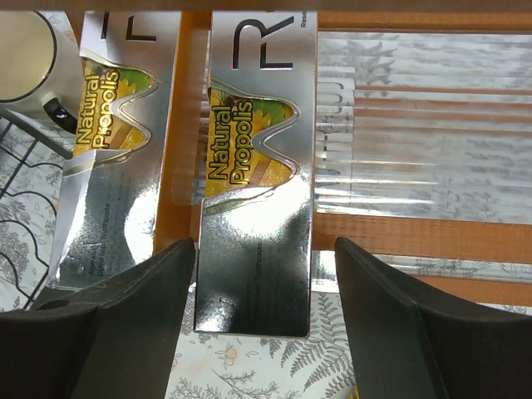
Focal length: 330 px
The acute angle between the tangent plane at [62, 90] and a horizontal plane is 65 deg.
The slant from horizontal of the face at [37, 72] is 3 deg.
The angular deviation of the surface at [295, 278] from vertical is 90 deg.
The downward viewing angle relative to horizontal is 82 deg.
